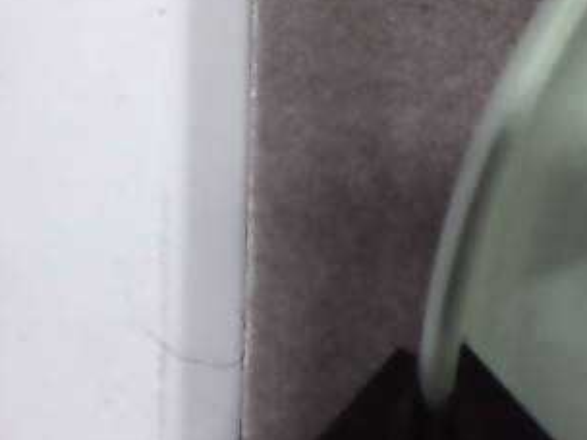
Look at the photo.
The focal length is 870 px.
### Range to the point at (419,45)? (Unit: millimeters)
around 193 mm

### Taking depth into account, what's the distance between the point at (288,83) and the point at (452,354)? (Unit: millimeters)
around 99 mm

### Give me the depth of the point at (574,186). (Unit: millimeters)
around 118 mm

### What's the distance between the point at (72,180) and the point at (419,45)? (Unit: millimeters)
around 80 mm

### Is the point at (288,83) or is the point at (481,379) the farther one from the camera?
the point at (288,83)

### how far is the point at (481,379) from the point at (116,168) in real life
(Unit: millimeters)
around 110 mm

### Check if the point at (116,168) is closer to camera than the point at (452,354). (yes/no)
no

